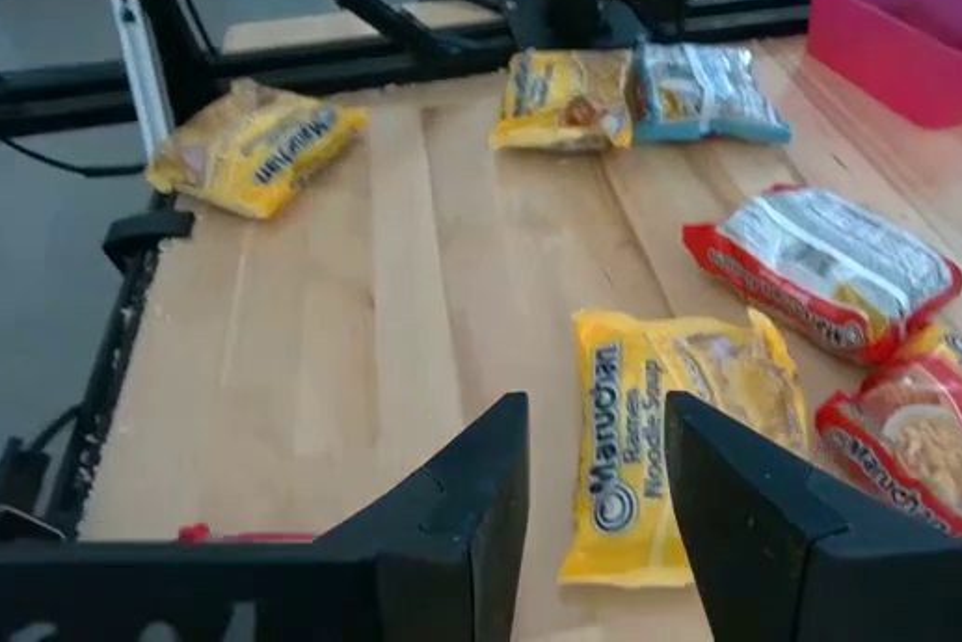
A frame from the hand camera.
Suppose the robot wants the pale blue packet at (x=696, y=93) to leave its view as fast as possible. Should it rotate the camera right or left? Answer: left
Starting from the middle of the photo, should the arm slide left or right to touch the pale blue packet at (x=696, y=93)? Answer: right
